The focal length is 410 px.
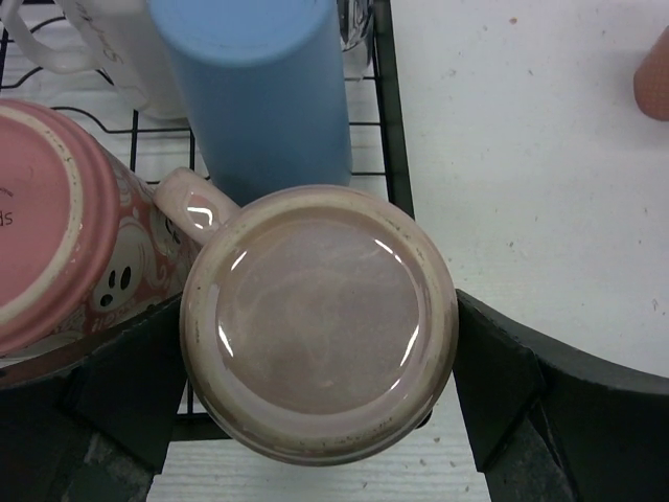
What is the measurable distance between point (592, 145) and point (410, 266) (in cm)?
25.0

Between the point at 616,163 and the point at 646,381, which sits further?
the point at 616,163

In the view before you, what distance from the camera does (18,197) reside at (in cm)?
11.9

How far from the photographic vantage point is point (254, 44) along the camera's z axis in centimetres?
12.0

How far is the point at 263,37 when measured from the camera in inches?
4.74

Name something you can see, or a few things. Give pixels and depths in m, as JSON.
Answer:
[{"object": "upside-down beige cup", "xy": [319, 324], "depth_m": 0.112}, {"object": "pink mug", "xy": [63, 221], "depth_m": 0.118}, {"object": "blue cup", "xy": [267, 95], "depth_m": 0.135}]

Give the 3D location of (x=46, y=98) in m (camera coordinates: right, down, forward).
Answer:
(-0.200, -0.106, 0.274)

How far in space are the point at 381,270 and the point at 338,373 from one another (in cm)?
3.1

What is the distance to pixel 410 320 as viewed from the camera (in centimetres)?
11.3

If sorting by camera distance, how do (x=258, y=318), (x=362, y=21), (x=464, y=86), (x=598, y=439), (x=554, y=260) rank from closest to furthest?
(x=598, y=439), (x=258, y=318), (x=362, y=21), (x=554, y=260), (x=464, y=86)

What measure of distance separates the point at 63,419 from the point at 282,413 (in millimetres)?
48

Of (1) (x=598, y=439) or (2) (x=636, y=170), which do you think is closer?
(1) (x=598, y=439)

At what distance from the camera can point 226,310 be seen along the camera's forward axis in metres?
0.11

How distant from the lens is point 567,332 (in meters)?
0.26

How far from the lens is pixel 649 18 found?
0.32m

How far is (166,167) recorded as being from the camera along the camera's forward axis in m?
0.27

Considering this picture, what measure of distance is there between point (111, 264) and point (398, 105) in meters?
0.16

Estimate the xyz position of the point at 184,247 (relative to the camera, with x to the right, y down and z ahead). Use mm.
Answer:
(-72, -3, 187)
